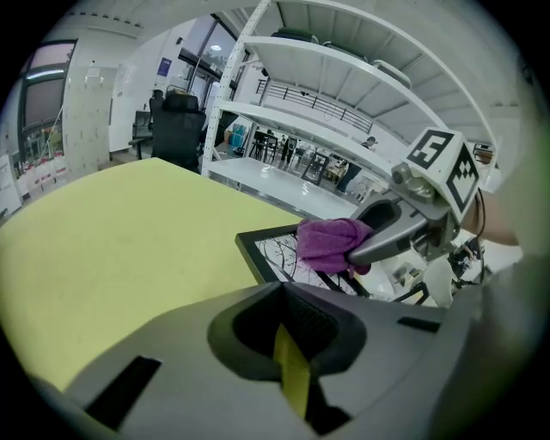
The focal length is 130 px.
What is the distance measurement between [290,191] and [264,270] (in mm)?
749

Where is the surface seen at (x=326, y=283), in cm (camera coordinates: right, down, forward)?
(6.0, 7.9, 14.7)

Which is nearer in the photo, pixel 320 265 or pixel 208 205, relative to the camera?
pixel 320 265

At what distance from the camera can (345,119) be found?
4.83 meters

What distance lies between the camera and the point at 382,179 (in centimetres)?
83.2

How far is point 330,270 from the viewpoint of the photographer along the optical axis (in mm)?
145

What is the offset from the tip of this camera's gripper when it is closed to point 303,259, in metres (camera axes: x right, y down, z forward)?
(0.023, -0.006, 0.041)

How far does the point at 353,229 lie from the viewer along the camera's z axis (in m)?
0.13

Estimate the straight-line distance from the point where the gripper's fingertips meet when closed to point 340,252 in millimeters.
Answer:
70

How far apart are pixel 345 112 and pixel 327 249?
7.49m

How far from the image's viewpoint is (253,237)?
6.29 inches

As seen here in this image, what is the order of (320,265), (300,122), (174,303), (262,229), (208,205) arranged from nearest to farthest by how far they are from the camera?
1. (174,303)
2. (320,265)
3. (262,229)
4. (208,205)
5. (300,122)

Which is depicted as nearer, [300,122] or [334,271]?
[334,271]

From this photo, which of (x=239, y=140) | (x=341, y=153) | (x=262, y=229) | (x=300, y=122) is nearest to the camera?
(x=262, y=229)

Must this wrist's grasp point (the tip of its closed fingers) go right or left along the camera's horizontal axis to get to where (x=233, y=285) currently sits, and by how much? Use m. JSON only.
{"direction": "left", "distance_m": 0.053}

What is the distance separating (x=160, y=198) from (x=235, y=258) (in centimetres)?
17.6

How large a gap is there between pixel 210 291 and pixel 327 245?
130 millimetres

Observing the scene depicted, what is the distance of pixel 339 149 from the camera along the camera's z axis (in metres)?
0.67

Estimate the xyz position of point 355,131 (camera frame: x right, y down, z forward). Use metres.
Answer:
(3.752, -4.313, 5.024)

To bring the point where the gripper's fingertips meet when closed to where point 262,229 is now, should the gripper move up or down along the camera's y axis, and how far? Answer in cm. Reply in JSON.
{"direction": "up", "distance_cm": 4.0}

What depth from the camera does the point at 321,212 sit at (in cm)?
76.5

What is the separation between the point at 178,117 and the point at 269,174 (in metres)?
1.08

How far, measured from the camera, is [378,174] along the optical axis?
782 millimetres

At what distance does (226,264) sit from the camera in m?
0.14

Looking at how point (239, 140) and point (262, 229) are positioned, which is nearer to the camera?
point (262, 229)

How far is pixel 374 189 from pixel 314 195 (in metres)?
3.47

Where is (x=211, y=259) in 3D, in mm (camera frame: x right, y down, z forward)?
(-75, 45, 135)
